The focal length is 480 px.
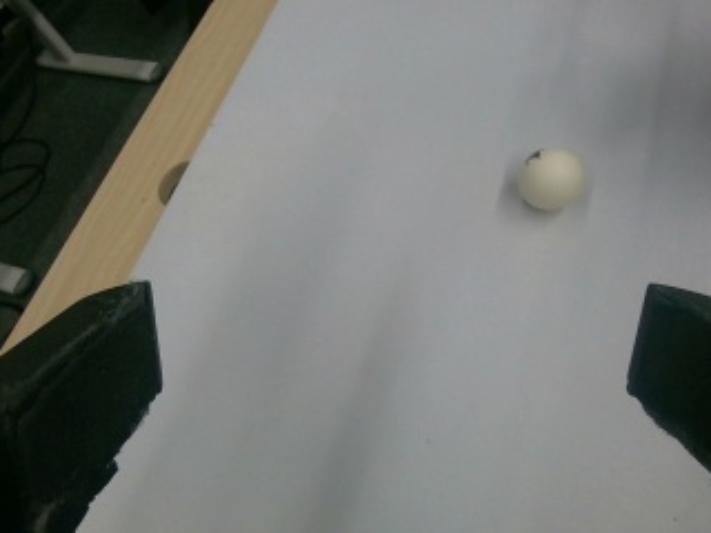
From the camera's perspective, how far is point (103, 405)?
6.8 centimetres

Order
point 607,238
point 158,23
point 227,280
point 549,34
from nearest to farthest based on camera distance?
point 607,238, point 227,280, point 549,34, point 158,23

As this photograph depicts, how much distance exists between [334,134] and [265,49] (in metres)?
0.13

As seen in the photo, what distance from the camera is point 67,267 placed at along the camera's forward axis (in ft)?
1.36

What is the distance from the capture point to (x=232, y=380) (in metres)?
0.32

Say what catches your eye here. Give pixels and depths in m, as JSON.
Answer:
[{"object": "ball", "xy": [552, 178], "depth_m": 0.299}]

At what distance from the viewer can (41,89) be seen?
166.7cm

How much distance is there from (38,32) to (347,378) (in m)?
1.83

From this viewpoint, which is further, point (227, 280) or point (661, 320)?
point (227, 280)

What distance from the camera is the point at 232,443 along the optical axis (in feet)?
1.00

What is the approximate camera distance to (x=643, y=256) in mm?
304

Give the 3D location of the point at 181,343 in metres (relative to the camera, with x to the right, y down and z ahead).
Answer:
(-0.124, 0.054, 0.341)

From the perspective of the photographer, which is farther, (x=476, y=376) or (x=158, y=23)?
(x=158, y=23)

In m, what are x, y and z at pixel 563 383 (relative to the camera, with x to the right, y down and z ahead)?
(0.121, 0.068, 0.282)

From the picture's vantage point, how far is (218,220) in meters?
0.38

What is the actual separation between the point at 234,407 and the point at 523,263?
0.21m

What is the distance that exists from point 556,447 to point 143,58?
1782mm

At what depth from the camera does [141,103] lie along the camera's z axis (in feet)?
5.03
